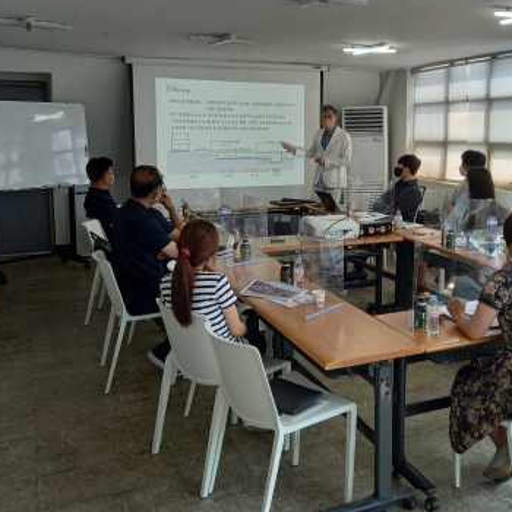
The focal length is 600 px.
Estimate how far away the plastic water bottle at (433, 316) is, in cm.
255.3
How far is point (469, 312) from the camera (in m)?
2.80
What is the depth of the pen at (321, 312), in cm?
277.2
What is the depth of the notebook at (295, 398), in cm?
241.2
